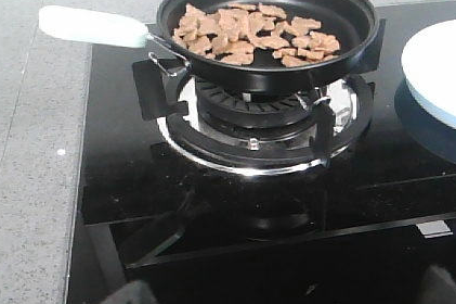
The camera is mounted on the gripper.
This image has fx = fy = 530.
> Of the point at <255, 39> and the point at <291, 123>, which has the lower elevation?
the point at <291, 123>
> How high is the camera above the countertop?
about 10.8 in
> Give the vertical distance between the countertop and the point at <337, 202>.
about 0.0 in
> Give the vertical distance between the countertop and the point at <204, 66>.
about 3.4 in
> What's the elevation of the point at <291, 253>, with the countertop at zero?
about 0.0 in
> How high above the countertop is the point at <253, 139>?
about 0.7 in
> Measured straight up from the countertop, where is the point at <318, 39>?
about 2.9 in
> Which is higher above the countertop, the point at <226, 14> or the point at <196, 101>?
the point at <226, 14>
